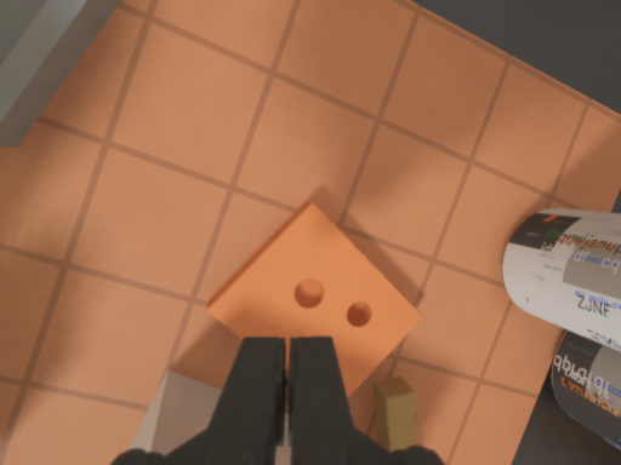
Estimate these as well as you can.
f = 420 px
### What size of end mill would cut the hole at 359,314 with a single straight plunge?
11 mm

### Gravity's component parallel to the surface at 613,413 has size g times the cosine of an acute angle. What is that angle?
0°

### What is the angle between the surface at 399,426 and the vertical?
90°

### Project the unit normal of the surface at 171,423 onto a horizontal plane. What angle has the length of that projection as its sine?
90°

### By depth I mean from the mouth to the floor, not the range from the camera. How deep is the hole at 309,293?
6 mm

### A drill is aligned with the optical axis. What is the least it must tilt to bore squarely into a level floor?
15°

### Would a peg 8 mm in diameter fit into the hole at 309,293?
Yes

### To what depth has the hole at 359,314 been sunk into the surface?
9 mm

